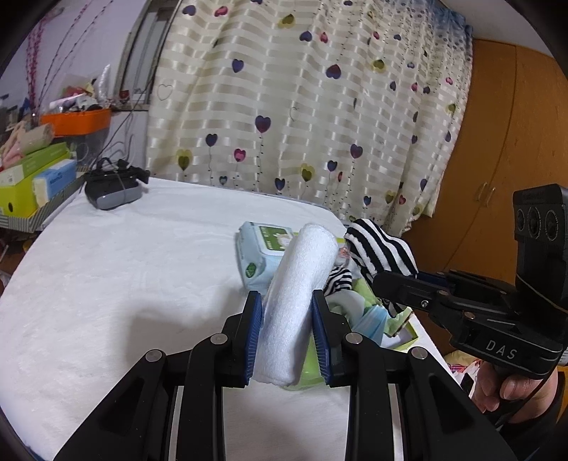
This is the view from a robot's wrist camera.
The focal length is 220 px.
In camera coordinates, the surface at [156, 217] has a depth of 40 cm.
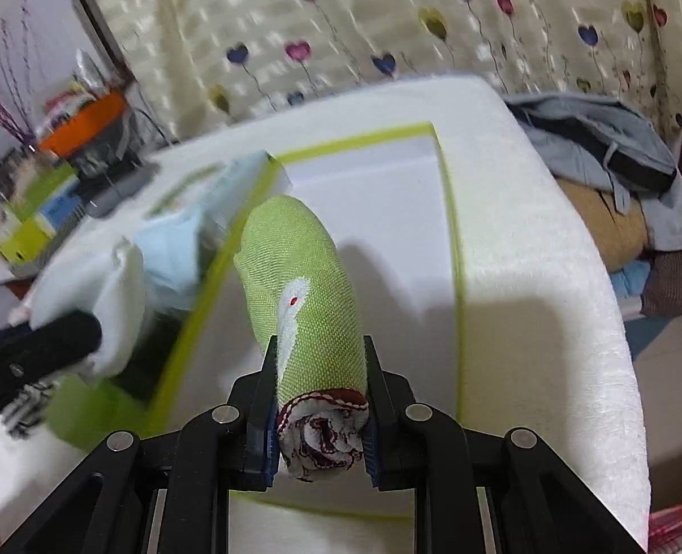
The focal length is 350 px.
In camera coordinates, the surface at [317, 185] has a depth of 32 cm.
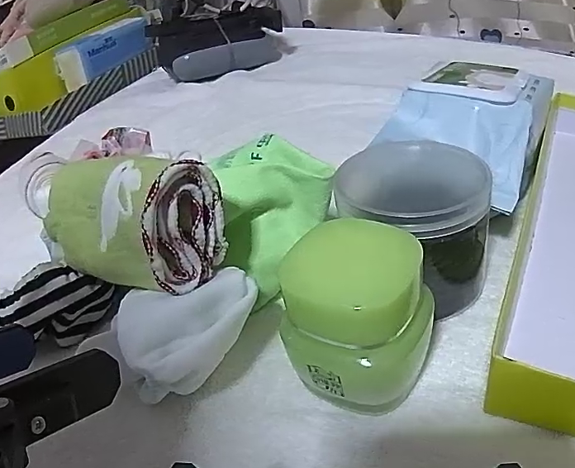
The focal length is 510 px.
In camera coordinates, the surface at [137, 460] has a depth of 19 cm.
